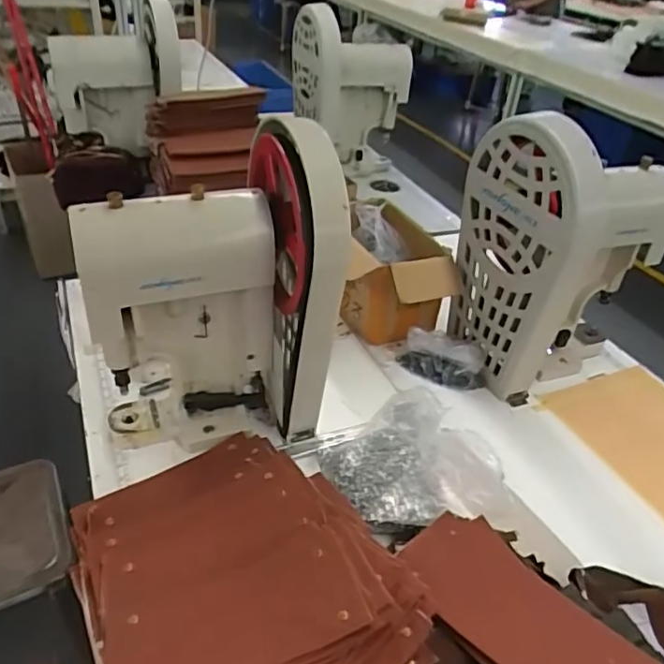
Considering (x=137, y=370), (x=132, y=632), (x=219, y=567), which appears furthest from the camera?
(x=137, y=370)

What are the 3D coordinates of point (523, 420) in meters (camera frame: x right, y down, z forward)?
(0.328, 0.150, 1.013)

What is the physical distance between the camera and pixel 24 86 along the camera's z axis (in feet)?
7.435

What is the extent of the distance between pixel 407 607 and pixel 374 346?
0.550 metres

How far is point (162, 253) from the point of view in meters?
0.728

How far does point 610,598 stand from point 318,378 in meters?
0.456

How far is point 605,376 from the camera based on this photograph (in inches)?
43.24

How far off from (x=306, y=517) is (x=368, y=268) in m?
0.460

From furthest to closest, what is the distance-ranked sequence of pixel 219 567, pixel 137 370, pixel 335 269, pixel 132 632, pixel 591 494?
1. pixel 137 370
2. pixel 591 494
3. pixel 335 269
4. pixel 219 567
5. pixel 132 632

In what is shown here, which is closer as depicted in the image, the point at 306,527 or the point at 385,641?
the point at 385,641

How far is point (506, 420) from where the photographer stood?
3.338ft

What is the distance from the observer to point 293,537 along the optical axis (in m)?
0.685

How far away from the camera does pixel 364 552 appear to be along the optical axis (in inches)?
26.37

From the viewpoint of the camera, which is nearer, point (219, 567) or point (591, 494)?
point (219, 567)

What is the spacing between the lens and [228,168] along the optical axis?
130.7 cm

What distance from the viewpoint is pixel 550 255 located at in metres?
0.875

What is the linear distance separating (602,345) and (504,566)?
0.606 m

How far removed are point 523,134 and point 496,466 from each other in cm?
48.5

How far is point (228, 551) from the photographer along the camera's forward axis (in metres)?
0.675

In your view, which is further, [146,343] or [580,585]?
[146,343]

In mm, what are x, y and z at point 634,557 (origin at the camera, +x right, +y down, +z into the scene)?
(416, 309, 820)

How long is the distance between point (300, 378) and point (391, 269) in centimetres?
27.2

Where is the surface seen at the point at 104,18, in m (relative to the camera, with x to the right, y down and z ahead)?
(-0.921, -1.270, 2.337)
